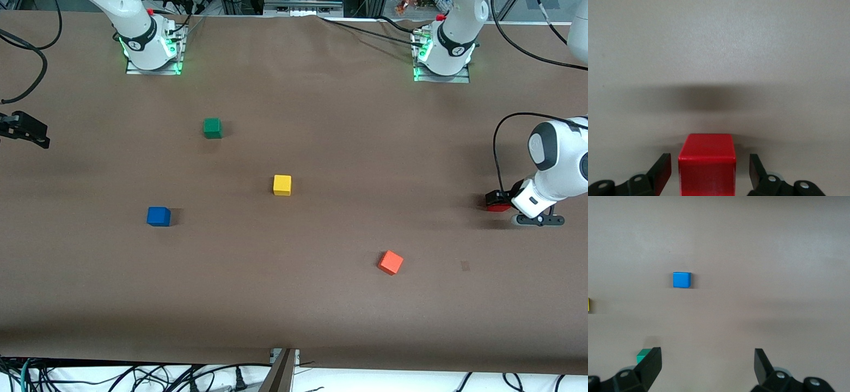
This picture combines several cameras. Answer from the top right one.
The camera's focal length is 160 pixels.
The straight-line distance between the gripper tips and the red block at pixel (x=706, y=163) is 30 millimetres.
